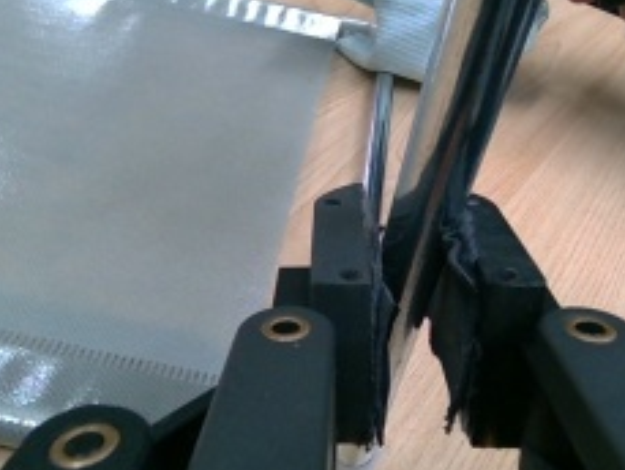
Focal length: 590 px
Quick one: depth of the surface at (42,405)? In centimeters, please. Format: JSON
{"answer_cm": 15.4}
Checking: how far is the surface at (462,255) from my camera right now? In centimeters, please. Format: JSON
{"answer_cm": 8.7}
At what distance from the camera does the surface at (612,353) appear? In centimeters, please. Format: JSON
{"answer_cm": 6.7}
